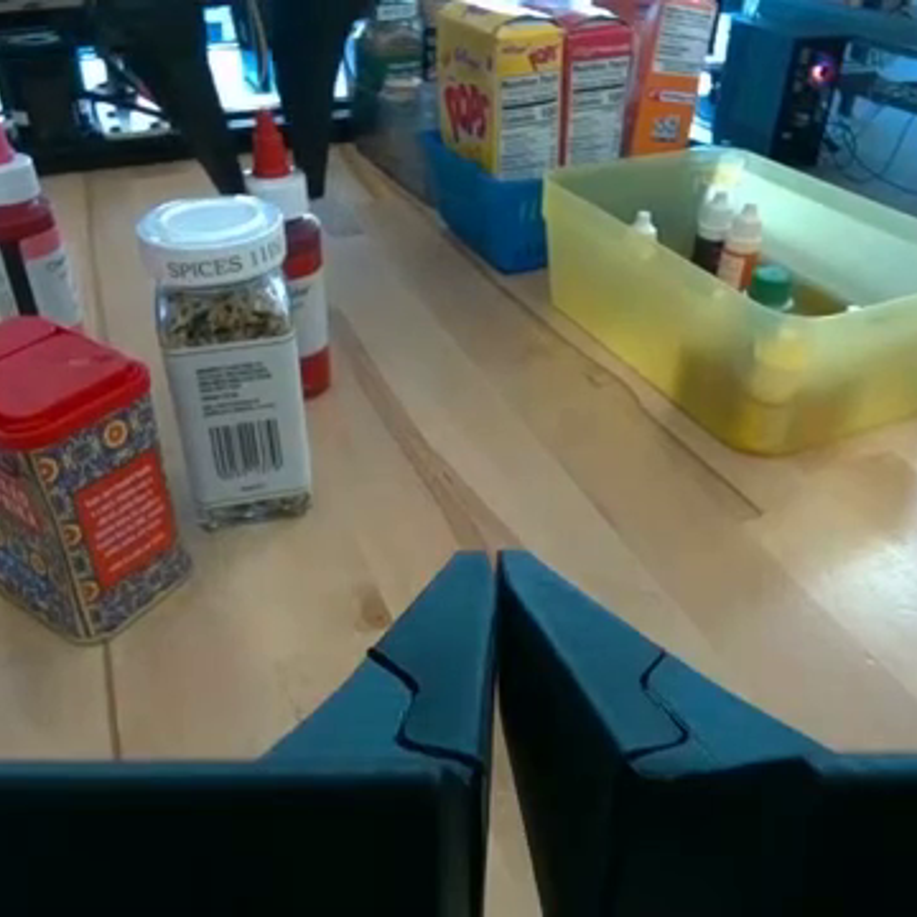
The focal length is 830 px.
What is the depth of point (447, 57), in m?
0.460
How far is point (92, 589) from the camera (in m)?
0.246
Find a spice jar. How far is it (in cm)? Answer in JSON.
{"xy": [212, 240], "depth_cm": 24.1}
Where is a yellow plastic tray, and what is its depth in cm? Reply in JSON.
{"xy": [783, 380], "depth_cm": 31.3}
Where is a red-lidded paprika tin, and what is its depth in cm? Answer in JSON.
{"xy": [31, 393], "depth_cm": 22.3}
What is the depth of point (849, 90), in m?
3.019
